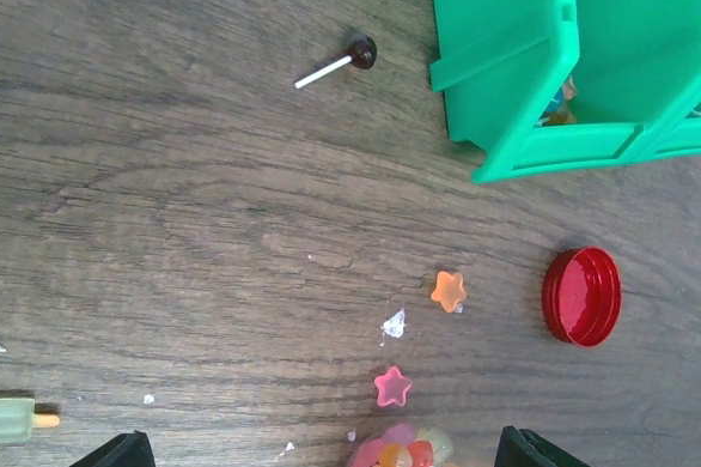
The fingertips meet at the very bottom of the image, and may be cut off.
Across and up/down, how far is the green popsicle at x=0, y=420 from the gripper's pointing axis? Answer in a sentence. You'd move 4.5 inches left and 1.5 inches down.
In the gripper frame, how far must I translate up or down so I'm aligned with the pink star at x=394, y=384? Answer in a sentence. Move 2.8 inches down.
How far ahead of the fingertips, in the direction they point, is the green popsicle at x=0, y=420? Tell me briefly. About 2.2 inches, forward only.
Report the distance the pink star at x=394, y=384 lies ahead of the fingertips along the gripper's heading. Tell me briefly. 4.8 inches forward.
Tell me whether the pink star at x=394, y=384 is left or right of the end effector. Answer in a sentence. The answer is right.
